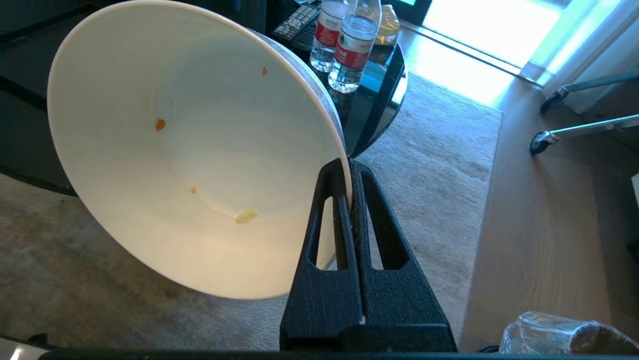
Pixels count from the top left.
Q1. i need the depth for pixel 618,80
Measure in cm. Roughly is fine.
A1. 133 cm

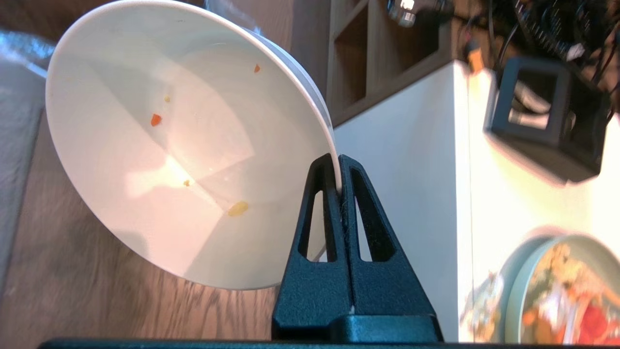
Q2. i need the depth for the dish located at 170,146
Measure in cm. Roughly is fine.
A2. 18 cm

